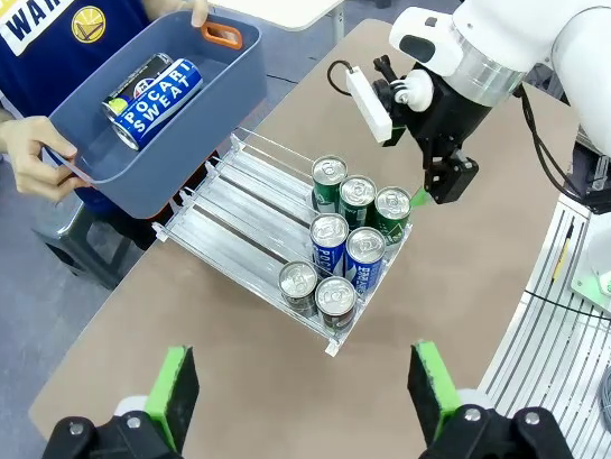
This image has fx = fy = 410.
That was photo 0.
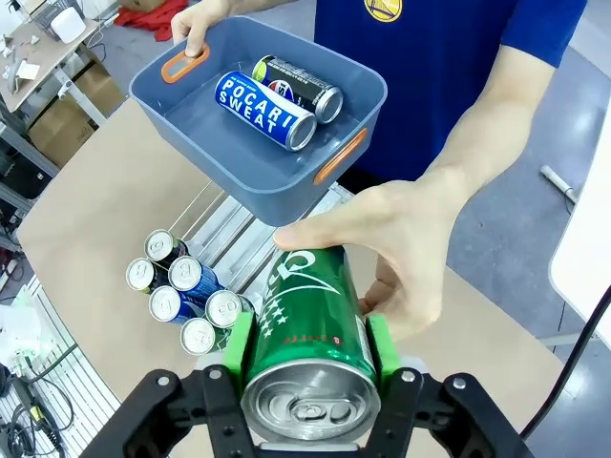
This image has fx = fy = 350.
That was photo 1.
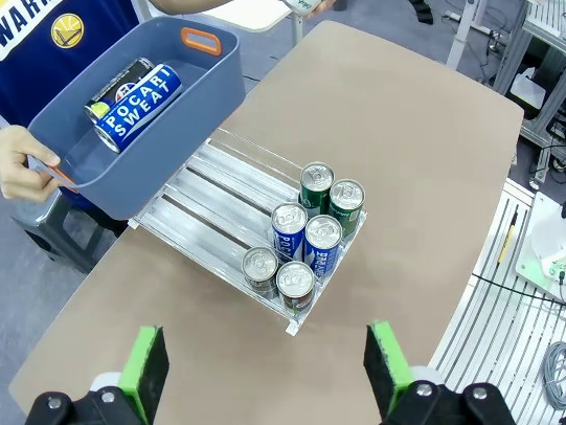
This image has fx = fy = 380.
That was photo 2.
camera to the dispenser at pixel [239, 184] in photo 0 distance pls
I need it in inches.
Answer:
In camera coordinates, the dispenser at pixel [239, 184] in photo 0 has a depth of 28.9 inches.
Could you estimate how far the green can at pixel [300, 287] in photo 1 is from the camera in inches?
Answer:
From the lens, the green can at pixel [300, 287] in photo 1 is about 5.6 inches away.
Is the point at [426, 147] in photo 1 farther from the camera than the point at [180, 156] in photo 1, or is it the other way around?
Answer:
Measured from the camera, the farther of the point at [426, 147] in photo 1 and the point at [180, 156] in photo 1 is the point at [180, 156] in photo 1.
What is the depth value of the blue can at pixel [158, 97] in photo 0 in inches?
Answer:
Relative to the camera, the blue can at pixel [158, 97] in photo 0 sits at a depth of 18.4 inches.
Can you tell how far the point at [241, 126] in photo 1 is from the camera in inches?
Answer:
The point at [241, 126] in photo 1 lies at roughly 16.8 inches from the camera.
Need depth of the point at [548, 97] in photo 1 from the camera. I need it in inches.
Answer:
The z-distance from the camera to the point at [548, 97] in photo 1 is 68.1 inches.
